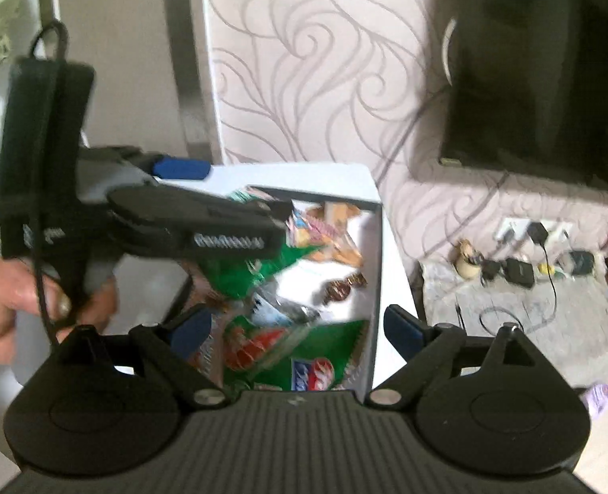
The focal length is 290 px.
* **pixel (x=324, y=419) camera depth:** 5.0 cm
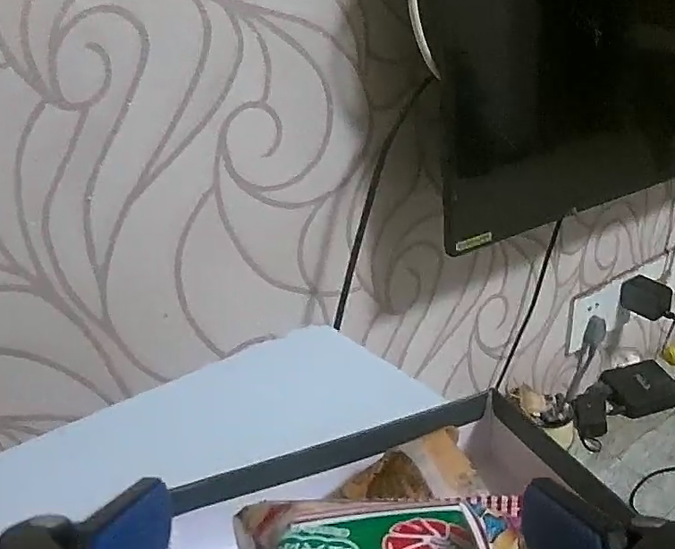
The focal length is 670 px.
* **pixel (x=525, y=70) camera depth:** 56.0 cm
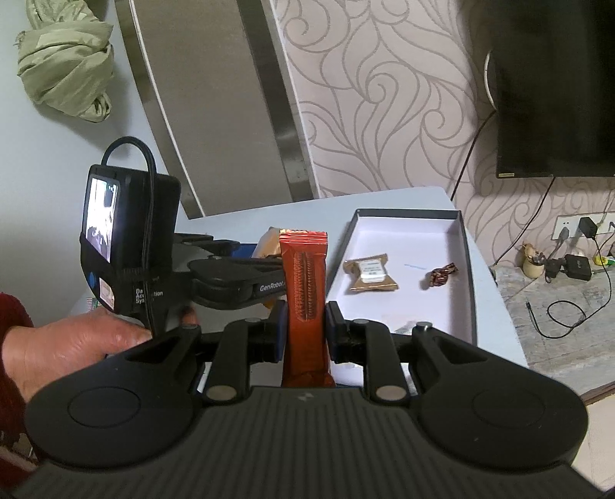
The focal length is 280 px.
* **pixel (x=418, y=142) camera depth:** 62.9 cm
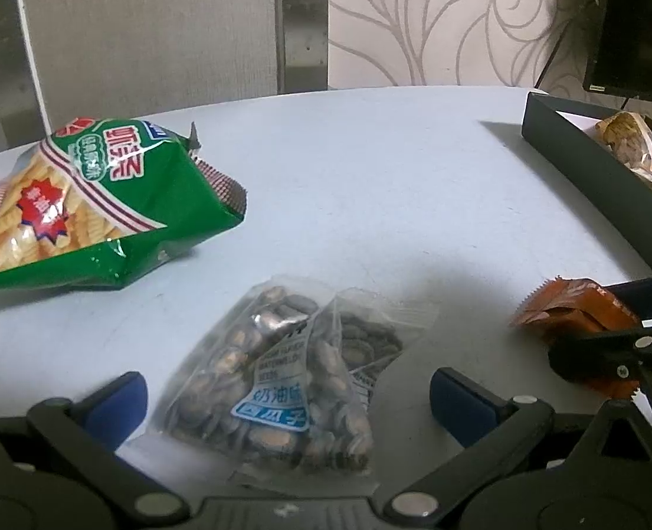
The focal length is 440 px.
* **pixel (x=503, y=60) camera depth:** 61.2 cm
